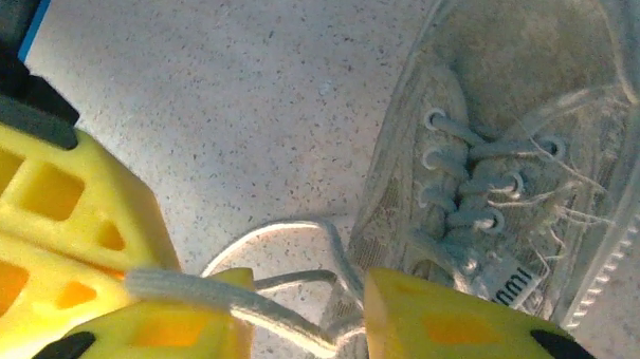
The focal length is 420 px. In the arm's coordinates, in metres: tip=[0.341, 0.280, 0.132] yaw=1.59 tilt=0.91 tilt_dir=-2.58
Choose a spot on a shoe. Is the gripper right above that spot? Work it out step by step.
Shoe: pixel (492, 143)
Spot straight below the gripper: (309, 288)
Gap right in the image ≈ 0.032 m
Gap up in the image ≈ 0.043 m
Image right, in the arm's axes = (cos(yaw), sin(yaw)) = (cos(1.59), sin(1.59)) = (-0.019, 1.000)
Image up, in the arm's axes = (-sin(yaw), cos(yaw)) = (-1.000, -0.019)
Move = gap right × image right + gap up × image up = 0.032 × (-0.019, 1.000) + 0.043 × (-1.000, -0.019) = (-0.044, 0.031) m
Goal = tip + move = (0.341, 0.280) + (-0.044, 0.031) = (0.297, 0.311) m
Length of the move = √((-0.044)² + 0.031²) = 0.054 m
Lined up (within 0.02 m)? 0.054 ≥ 0.02, so no
